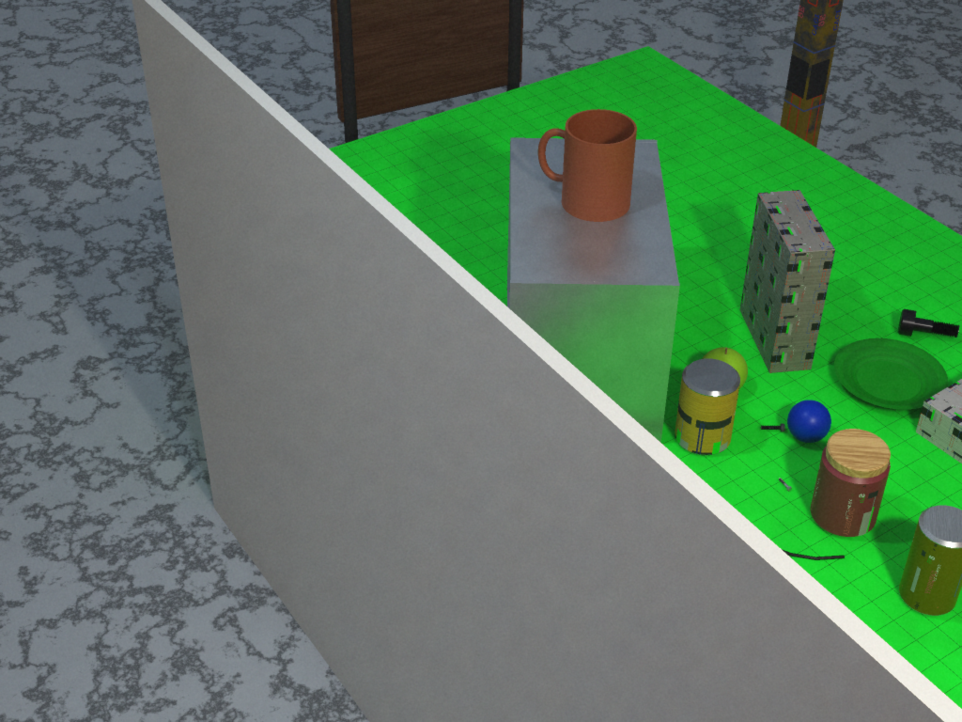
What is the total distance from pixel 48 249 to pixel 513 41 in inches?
51.43

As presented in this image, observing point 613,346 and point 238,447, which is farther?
point 238,447

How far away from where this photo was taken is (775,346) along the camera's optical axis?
6.316ft

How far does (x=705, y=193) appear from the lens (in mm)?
2319

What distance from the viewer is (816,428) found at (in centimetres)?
180.8

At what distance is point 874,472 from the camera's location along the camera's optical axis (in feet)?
5.390

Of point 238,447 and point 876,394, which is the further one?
point 238,447

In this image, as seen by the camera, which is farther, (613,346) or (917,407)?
(917,407)

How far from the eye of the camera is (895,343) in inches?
78.07

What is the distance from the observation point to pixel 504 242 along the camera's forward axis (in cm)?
220.4

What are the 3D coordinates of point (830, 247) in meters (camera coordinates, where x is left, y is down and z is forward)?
(-0.460, -0.149, 1.835)

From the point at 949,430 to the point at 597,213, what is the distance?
538 millimetres

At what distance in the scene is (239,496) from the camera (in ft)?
8.425

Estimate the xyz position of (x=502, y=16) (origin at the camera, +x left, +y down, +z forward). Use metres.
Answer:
(-0.044, -0.721, 2.916)

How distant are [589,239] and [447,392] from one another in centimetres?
29.1

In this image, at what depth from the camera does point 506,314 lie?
145.2cm

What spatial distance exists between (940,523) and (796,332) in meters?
0.423
